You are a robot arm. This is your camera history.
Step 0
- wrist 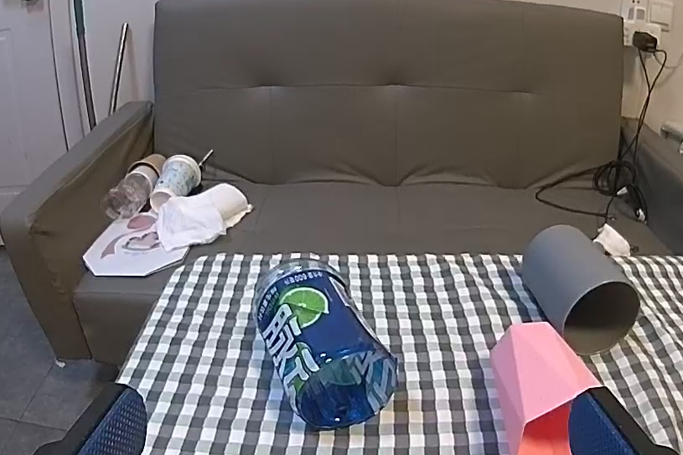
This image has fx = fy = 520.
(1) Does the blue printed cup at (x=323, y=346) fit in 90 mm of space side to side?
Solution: Yes
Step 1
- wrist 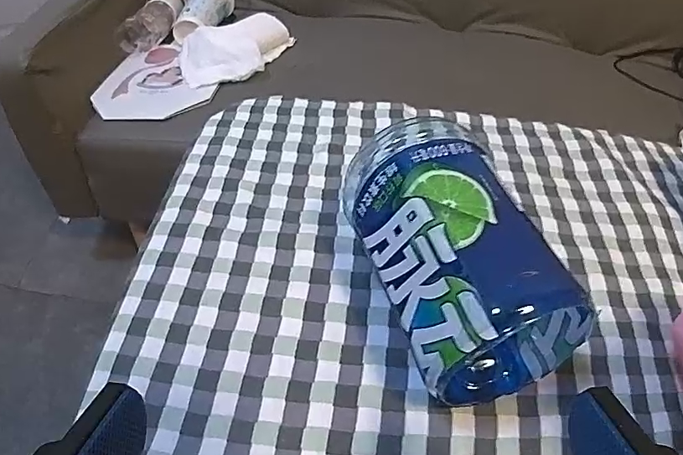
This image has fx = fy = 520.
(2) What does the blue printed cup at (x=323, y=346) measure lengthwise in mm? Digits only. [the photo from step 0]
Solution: 120
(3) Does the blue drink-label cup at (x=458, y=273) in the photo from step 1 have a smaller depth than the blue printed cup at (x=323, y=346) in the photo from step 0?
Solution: Yes
